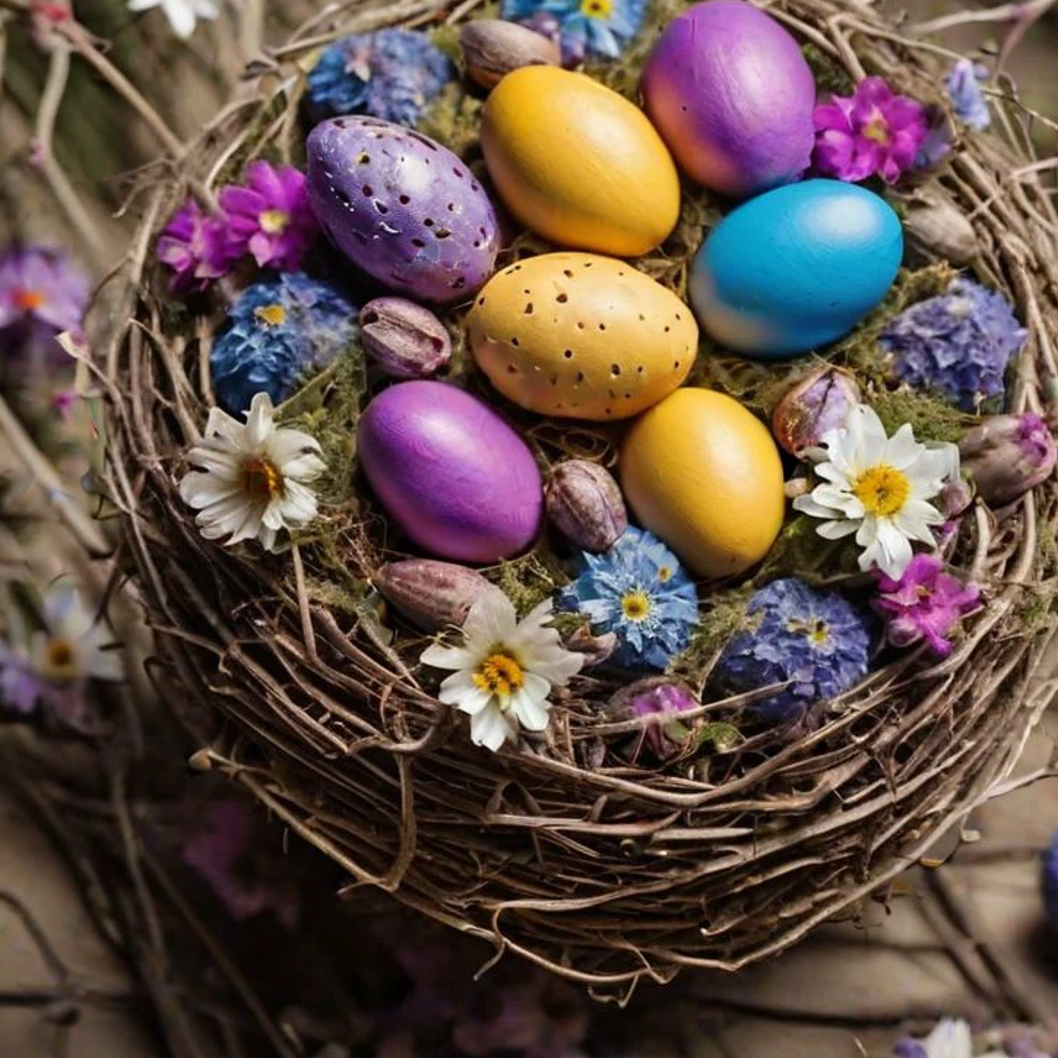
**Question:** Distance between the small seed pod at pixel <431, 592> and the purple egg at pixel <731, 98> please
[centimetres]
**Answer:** 11

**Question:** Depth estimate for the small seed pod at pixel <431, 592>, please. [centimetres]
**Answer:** 49

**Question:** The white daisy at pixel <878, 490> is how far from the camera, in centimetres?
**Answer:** 49

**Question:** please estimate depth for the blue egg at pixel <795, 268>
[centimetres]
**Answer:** 50

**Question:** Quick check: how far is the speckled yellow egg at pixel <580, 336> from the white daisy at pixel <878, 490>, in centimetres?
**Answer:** 6

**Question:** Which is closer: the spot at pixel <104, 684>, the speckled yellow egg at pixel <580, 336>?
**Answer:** speckled yellow egg at pixel <580, 336>

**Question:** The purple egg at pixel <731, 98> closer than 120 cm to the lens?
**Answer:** yes

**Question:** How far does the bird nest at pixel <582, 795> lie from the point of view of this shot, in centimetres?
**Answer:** 49

